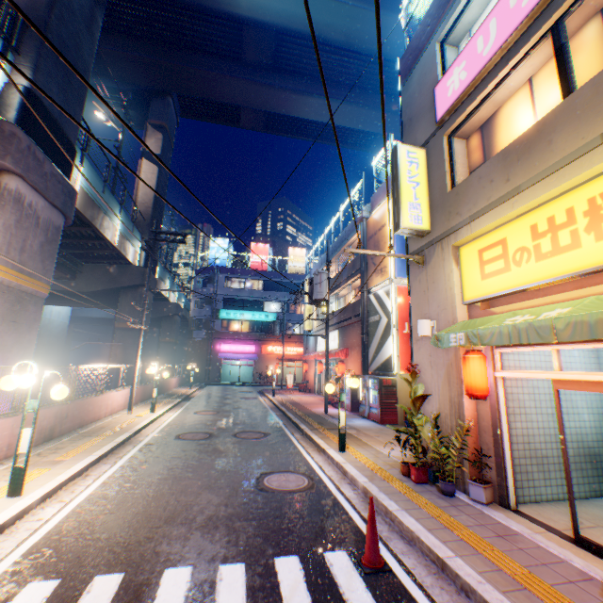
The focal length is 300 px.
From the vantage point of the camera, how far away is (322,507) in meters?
5.88

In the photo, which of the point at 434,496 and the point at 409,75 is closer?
the point at 434,496

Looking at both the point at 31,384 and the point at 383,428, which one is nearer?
the point at 31,384

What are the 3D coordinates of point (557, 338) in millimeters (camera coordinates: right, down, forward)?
(3344, 487, 3941)

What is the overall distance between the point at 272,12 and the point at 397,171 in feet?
61.9

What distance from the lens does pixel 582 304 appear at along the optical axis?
4086mm

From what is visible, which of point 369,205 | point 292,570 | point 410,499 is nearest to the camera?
point 292,570

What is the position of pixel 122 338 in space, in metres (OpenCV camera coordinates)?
(-12.66, 2.64, 21.38)

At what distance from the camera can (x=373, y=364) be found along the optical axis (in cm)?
1612

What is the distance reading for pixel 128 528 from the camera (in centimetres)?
495

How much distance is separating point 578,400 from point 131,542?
899 cm

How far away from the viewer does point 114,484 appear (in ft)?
21.8

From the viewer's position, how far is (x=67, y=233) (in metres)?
17.4

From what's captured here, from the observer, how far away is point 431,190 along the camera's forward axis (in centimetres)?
805

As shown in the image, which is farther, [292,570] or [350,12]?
[350,12]

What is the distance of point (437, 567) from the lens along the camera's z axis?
4137mm

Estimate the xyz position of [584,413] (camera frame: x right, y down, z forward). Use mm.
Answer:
(6181, 2437, 6582)

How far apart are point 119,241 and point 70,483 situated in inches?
631

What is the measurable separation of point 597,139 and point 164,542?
8.69 m

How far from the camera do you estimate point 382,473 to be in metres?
7.22

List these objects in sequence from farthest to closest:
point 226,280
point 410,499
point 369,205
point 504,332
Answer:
point 226,280 > point 369,205 > point 410,499 > point 504,332

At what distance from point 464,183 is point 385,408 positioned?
10.2 metres

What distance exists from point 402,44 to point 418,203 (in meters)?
20.0
